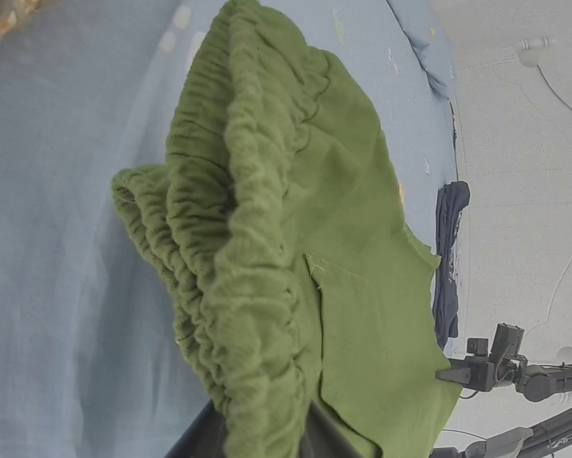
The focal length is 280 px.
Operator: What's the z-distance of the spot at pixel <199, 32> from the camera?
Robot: 12.4 cm
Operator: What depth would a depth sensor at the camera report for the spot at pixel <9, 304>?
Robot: 6.1 cm
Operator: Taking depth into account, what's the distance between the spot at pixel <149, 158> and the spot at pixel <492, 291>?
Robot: 109.5 cm
